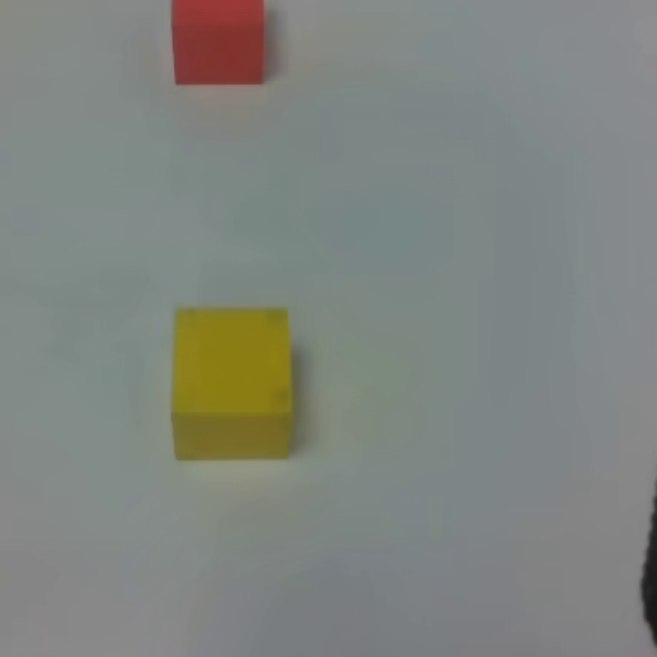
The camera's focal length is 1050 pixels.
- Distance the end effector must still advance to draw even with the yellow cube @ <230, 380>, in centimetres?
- 20.4 centimeters
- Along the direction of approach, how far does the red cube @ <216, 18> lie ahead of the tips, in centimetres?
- 34.4 centimeters
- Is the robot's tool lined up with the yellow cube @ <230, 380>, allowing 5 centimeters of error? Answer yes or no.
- no
